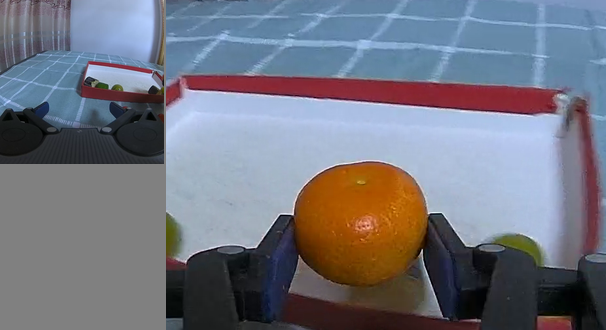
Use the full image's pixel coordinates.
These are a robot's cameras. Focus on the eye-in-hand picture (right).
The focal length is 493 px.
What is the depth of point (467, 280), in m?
0.095
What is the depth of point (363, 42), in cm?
52.5
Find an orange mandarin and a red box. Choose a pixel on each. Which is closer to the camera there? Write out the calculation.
Orange mandarin: pixel (359, 223), depth: about 12.2 cm
Red box: pixel (365, 85), depth: about 36.4 cm
Depths: 12.2 < 36.4
Closer to the camera: orange mandarin
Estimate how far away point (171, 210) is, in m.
0.299
